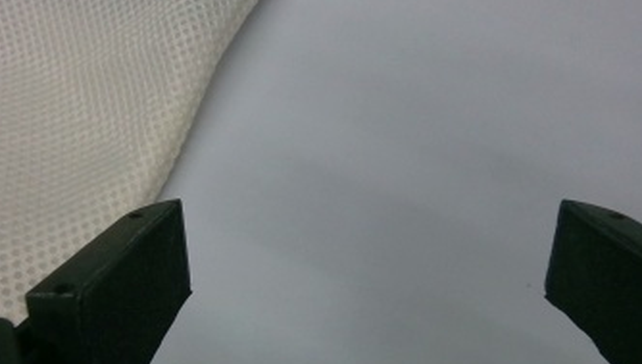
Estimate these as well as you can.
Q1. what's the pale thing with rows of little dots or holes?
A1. It looks like a piece of cream-coloured mesh-like fabric.

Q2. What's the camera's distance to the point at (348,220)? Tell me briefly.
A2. 6.5 inches or so.

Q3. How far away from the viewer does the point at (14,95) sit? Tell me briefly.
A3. The camera is 7.3 inches from the point at (14,95).

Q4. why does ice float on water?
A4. Ice is less dense than liquid water because its molecules spread out as it freezes.

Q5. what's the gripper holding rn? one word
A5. Nothing

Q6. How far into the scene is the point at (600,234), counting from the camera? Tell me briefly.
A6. 3.1 inches, roughly.

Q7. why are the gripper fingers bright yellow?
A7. They're not, they're black.

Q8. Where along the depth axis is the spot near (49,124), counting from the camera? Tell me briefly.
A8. Around 7.1 inches.

